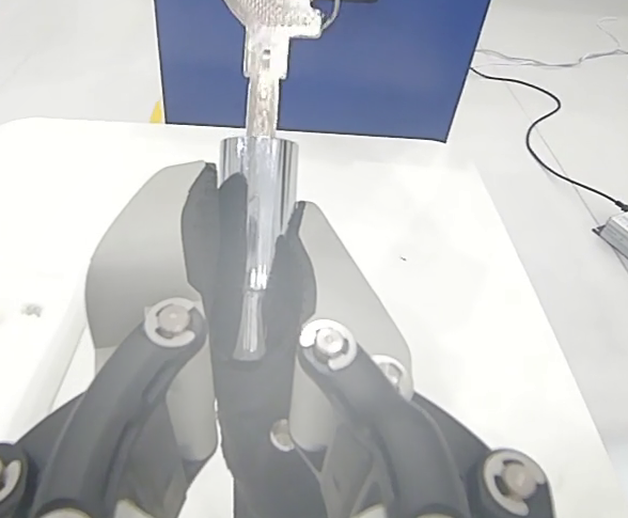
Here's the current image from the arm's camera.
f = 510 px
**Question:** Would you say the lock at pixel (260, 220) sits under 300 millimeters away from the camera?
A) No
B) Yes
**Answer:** B

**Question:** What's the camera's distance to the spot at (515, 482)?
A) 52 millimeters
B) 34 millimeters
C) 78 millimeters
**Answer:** C

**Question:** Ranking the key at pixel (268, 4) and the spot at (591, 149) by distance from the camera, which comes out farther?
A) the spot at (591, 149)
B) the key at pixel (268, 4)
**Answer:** A

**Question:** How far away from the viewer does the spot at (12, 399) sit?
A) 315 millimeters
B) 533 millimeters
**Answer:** A

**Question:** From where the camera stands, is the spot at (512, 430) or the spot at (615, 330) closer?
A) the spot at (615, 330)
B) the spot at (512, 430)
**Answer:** B

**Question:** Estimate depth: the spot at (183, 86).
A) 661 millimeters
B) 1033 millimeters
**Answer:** A

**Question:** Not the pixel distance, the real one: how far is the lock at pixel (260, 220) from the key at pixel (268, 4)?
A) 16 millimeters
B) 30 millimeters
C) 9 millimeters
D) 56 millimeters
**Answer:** D

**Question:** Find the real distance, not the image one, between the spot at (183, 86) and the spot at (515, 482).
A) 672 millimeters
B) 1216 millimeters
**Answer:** A

